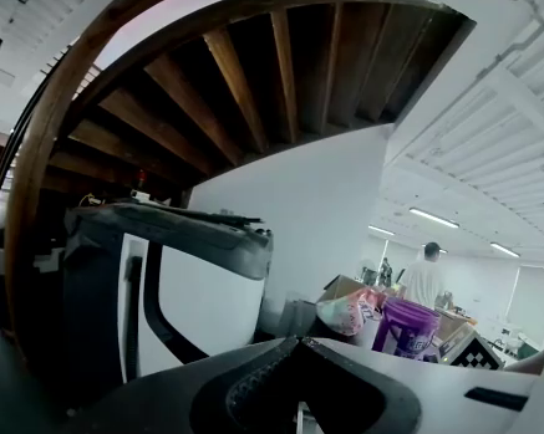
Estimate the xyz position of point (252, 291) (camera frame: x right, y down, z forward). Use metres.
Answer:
(-0.060, 0.211, 0.509)

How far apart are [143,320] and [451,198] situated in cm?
385.6

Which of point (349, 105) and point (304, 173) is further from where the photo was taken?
point (304, 173)

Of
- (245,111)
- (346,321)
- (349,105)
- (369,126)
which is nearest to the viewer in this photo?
(346,321)

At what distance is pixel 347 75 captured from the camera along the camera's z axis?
107.4 cm

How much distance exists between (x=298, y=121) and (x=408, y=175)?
2.01 metres

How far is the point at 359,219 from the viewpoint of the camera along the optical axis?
1.63 metres

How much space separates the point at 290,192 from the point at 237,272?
132.4 centimetres

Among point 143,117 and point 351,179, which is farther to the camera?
point 351,179

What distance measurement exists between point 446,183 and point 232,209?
9.393 feet

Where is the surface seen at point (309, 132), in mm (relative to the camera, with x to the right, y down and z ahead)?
(333, -804, 1703)

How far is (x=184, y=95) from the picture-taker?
0.93 meters

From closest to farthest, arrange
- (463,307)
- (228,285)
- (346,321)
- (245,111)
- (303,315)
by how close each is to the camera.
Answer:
(228,285)
(346,321)
(303,315)
(245,111)
(463,307)

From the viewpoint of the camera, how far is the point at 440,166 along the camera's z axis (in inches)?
77.15

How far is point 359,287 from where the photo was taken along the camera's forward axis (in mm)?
1141

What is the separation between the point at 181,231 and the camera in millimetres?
467

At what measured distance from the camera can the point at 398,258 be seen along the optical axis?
4132 mm

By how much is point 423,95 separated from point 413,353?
64.11 inches

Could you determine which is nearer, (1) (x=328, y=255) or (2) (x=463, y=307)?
(1) (x=328, y=255)

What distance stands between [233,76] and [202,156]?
84.8 centimetres

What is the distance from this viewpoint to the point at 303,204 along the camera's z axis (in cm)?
169.0

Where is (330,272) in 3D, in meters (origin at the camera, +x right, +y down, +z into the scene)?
(0.534, 0.512, 1.616)

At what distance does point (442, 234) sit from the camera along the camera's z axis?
340.5 cm
